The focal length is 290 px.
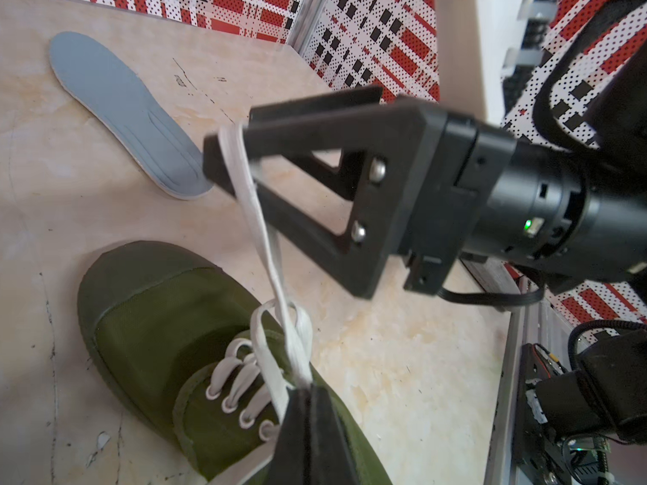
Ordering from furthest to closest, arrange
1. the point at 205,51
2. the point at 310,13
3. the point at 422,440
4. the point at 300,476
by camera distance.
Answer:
the point at 310,13
the point at 205,51
the point at 422,440
the point at 300,476

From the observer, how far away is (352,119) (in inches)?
3.70

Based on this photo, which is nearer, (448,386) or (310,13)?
(448,386)

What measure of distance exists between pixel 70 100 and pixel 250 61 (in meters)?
0.335

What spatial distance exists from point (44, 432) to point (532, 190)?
0.262 metres

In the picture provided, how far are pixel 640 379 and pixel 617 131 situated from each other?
0.294 m

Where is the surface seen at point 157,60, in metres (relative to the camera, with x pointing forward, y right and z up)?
(0.374, -0.225, 0.230)

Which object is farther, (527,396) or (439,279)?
(527,396)

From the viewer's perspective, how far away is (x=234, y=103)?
1.366 feet

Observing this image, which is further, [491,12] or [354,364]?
[354,364]

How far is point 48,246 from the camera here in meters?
0.191

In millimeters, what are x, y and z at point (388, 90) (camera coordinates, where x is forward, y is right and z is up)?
(650, 144, 318)

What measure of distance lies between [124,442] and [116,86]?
320 millimetres

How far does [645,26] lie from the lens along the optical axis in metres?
0.436

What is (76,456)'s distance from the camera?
0.148 m

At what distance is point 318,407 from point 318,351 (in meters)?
0.191

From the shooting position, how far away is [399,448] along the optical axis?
25.7 centimetres

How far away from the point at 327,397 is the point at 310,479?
0.084ft

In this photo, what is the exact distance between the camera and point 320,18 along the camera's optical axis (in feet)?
2.225

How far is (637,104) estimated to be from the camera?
0.116m

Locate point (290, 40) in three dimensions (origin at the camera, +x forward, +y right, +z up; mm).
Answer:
(699, -83, 465)

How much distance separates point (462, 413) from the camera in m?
0.321

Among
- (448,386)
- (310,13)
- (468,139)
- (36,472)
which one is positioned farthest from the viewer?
(310,13)
